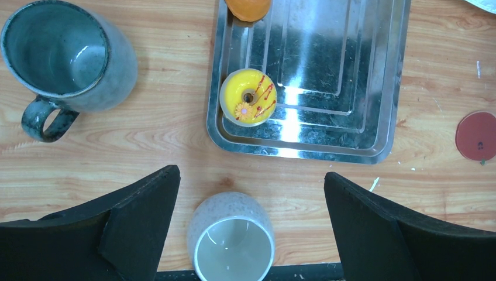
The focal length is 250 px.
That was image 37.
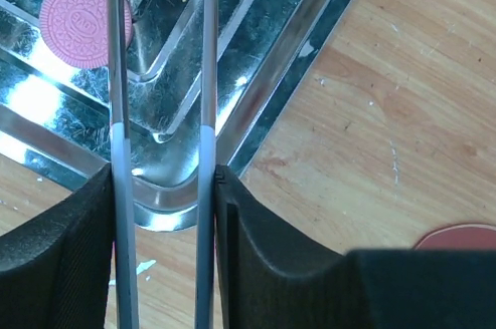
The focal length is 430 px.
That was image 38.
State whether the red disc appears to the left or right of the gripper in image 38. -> Right
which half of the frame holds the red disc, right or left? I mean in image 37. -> Right
